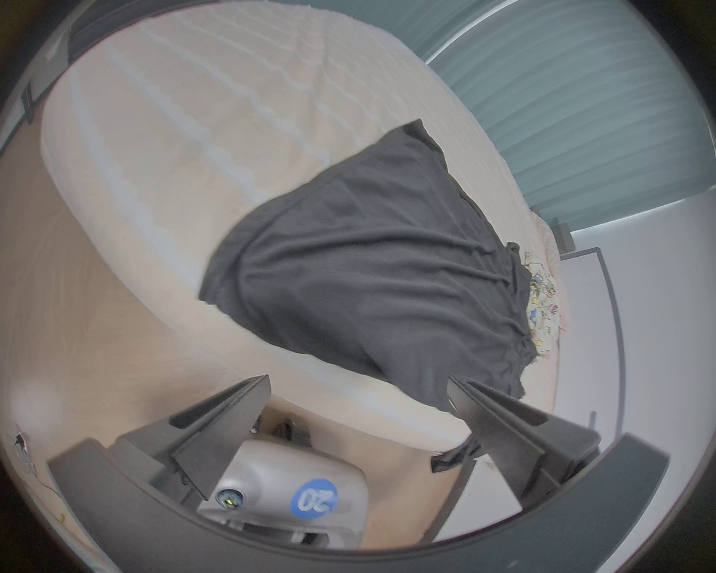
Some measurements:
Q: Of pixel [469, 240] and pixel [289, 245], which is a longer way from the camera?
Options: pixel [469, 240] | pixel [289, 245]
A: pixel [469, 240]
Q: From the viewpoint of this shot, is pixel [344, 140] under 8 centimeters away?
Options: Yes | No
A: No
Q: How far apart, point to point, are pixel [327, 305] and pixel [469, 240]?
Options: 14.4 centimeters | 4.3 centimeters | 7.8 centimeters | 26.4 centimeters
A: 26.4 centimeters
Q: Of pixel [373, 164] and pixel [319, 228], which one is farther from the camera?
Options: pixel [373, 164] | pixel [319, 228]
A: pixel [373, 164]
Q: What's the depth to pixel [329, 416]?
Options: 24.5 centimeters | 15.5 centimeters
A: 15.5 centimeters
Q: What is the depth value of pixel [327, 305]?
Options: 44.6 centimeters | 20.9 centimeters | 30.5 centimeters | 14.3 centimeters
A: 14.3 centimeters
